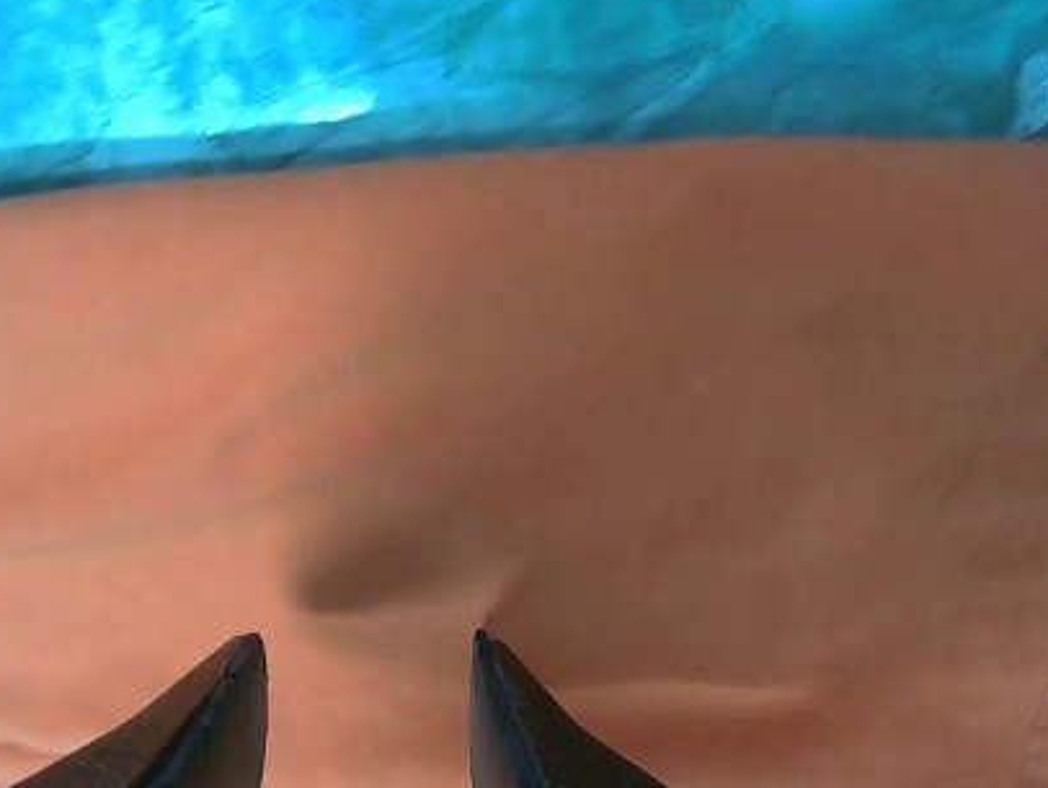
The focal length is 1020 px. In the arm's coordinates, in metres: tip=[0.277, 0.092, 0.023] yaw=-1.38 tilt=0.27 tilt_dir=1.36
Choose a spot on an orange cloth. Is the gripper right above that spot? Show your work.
Orange cloth: at (801, 443)
Where the gripper would land: (379, 619)
Offset right in the image ≈ 0.051 m
Offset up in the image ≈ 0.043 m
Image right, in the arm's axes = (cos(yaw), sin(yaw)) = (cos(-1.38), sin(-1.38)) = (0.190, -0.982)
Image up, in the arm's axes = (-sin(yaw), cos(yaw)) = (0.982, 0.190)
Move = offset right × image right + offset up × image up = 0.051 × (0.190, -0.982) + 0.043 × (0.982, 0.190) = (0.052, -0.042) m
Goal = tip + move = (0.277, 0.092) + (0.052, -0.042) = (0.329, 0.050) m
Distance to move = √(0.052² + (-0.042)²) = 0.067 m
Lined up (within 0.02 m)? 0.067 ≥ 0.02, so no
